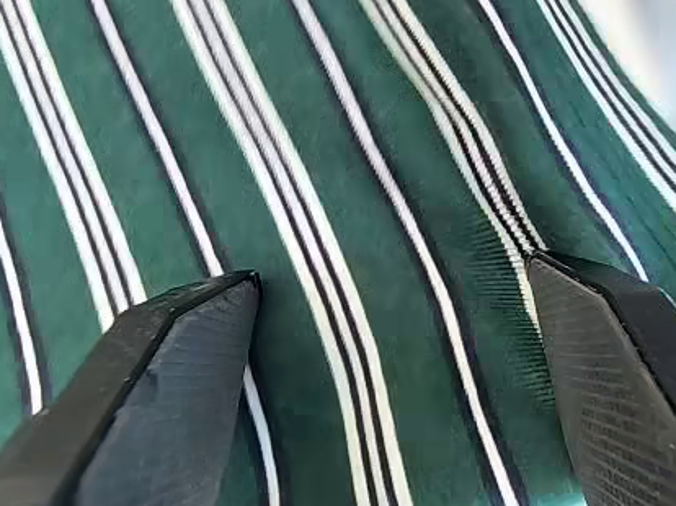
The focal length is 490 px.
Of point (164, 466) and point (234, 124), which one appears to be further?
point (234, 124)

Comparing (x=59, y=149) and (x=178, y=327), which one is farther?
(x=59, y=149)

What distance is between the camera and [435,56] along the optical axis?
10.7 centimetres

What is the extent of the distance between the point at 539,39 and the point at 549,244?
0.151ft

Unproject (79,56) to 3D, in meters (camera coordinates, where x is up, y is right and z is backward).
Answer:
(0.047, -0.062, -0.123)

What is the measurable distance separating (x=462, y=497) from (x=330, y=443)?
26mm

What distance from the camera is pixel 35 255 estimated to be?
0.116 metres

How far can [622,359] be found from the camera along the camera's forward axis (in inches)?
2.38

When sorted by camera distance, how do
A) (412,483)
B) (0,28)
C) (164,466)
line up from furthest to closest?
(0,28) > (412,483) > (164,466)

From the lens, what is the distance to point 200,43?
0.384 ft

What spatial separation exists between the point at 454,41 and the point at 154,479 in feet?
0.323

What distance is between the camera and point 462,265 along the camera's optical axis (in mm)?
95

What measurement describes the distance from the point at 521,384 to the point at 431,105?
0.200 ft

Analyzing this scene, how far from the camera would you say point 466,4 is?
0.106 metres

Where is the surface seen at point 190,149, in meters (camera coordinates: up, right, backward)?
(0.024, -0.033, -0.115)

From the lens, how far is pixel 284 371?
0.317 feet

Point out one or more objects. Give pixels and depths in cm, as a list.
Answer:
- striped cloth (363,134): 10.8 cm

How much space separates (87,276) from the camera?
0.371 feet
